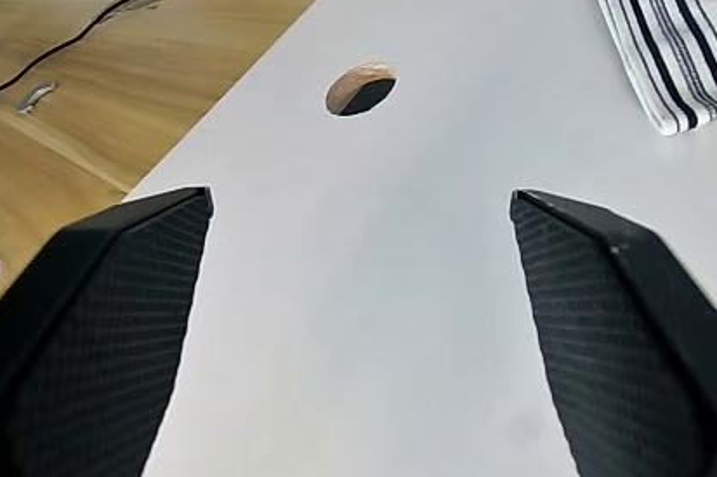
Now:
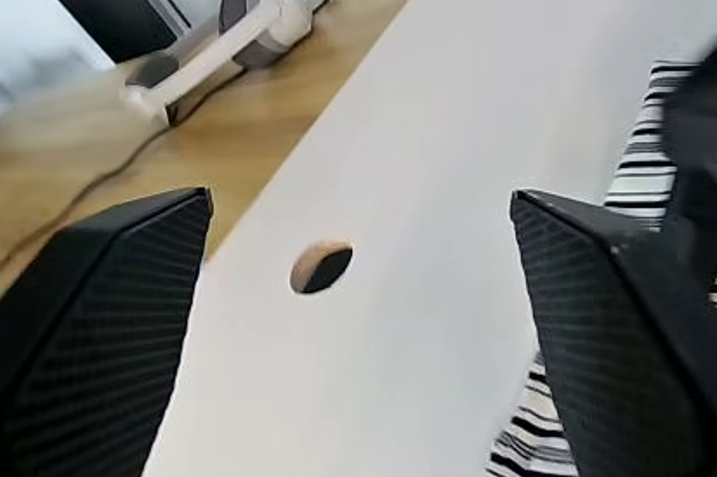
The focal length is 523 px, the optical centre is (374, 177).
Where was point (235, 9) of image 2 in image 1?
out of view
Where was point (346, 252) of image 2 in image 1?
[388, 81]
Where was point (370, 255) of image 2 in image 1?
[415, 76]
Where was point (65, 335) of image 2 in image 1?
on the gripper
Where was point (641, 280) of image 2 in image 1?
on the gripper
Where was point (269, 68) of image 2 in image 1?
out of view
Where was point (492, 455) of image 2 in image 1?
hidden
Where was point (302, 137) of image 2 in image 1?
out of view
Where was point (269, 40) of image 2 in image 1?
out of view
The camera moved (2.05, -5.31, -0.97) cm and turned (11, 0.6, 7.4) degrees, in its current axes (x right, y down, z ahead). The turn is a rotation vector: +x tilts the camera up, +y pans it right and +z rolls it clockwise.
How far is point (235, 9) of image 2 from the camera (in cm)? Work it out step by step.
In image 1: out of view, so can't triangulate
Depth ≈ 68.8 cm
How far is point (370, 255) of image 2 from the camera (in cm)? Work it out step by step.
In image 1: (415, 76)
Lens distortion: small
With the camera's turn undone = (415, 76) rotated by (-11, -0.6, -7.4) degrees = (402, 173)
Disparity in y = 173 − 255 = -82 px
Pixels from centre = 173 − 177 = -4 px
Depth = (focal length × move down − pixels from centre × move ahead) ÷ disparity = (523 × (-5.31) − (-4) × (-0.97)) ÷ (-82) = (-2777.13 − 3.88) ÷ (-82) = -2781.01 ÷ (-82) = 33.9 cm
